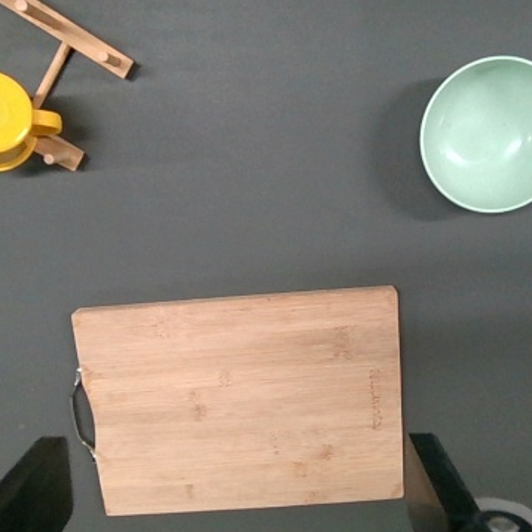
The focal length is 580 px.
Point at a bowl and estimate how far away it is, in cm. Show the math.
Pixel: (498, 128)
Endpoints: (497, 57), (497, 211)
Apparent span = 211 - 57 = 154 px
Real span: about 13.6 cm
Distance = focal length * real span / apparent span = 580 * 13.6 / 154 = 51.2 cm
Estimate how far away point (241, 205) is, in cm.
57.2
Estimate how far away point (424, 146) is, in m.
0.518
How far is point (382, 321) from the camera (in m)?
0.582
